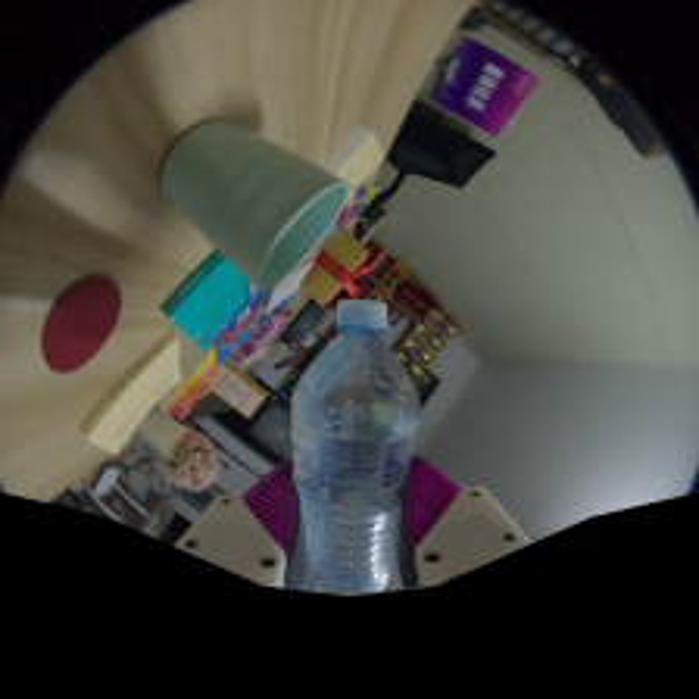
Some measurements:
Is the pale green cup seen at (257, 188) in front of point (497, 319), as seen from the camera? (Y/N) Y
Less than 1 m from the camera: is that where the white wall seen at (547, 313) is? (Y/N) N
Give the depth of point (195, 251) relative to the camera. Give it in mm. I'd estimate 256 mm.
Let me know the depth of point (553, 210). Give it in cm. I'd say 118.6 cm.
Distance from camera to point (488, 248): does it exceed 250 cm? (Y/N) N
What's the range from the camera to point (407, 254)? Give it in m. It's 2.971 m away.
